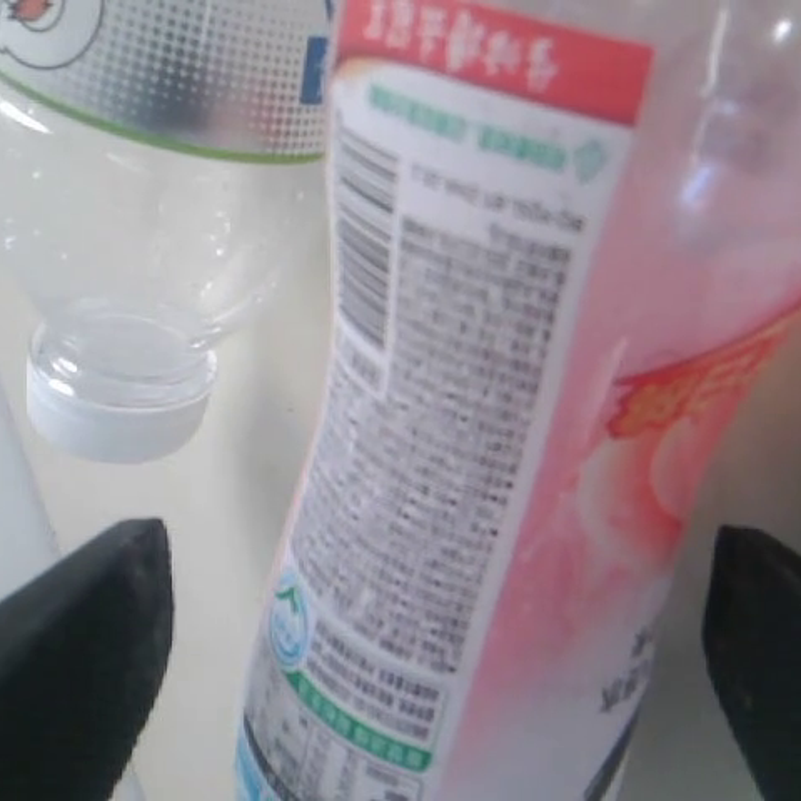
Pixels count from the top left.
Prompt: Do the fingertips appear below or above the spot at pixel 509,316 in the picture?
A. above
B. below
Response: B

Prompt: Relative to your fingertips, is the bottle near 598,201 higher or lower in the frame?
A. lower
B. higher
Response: B

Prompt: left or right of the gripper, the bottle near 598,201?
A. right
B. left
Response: A

